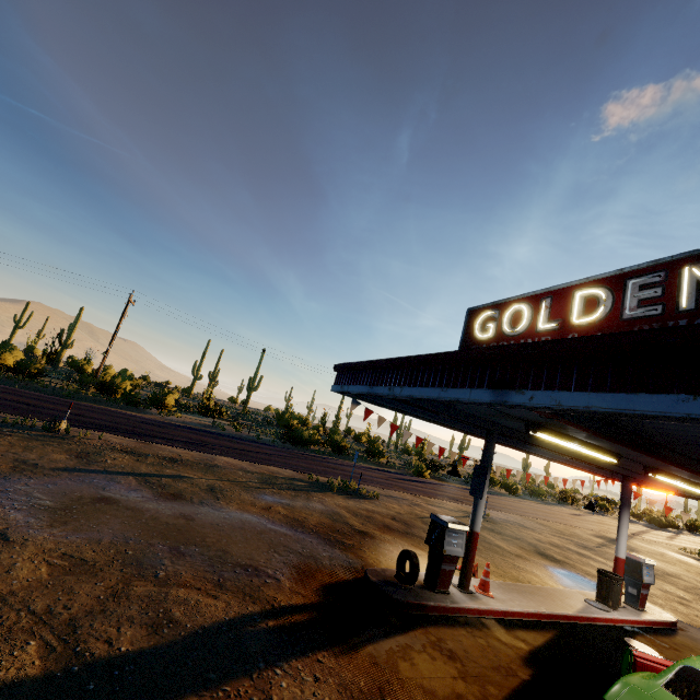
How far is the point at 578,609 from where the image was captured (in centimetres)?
939

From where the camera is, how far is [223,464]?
49.1 ft

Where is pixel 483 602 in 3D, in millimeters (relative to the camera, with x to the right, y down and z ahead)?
(3098, 5830, 8094)

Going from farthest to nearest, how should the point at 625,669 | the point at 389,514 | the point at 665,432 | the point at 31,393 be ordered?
1. the point at 31,393
2. the point at 389,514
3. the point at 625,669
4. the point at 665,432

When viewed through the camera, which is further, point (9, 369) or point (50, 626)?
point (9, 369)

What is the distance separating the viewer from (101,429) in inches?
591

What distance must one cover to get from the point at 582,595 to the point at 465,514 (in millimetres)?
8269

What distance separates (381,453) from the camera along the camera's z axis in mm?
33719

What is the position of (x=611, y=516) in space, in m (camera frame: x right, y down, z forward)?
(34.45, 21.94, 46.03)

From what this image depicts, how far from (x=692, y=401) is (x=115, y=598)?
7260 mm

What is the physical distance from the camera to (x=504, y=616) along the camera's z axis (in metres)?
8.02

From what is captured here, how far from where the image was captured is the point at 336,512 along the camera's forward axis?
12.6m

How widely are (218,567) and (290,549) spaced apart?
216 cm

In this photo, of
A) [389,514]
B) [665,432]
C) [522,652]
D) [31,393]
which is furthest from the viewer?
[31,393]

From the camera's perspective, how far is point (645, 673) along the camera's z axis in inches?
191

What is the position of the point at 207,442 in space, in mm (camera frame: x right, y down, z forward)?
(-7768, 5030, 19047)

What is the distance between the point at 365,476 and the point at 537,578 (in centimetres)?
1179

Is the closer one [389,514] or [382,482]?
[389,514]

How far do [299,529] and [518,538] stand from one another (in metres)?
12.3

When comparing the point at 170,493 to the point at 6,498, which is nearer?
the point at 6,498

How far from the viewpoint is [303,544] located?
9031mm

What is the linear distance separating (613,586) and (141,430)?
64.3 feet

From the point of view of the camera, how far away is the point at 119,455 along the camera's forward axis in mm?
12125
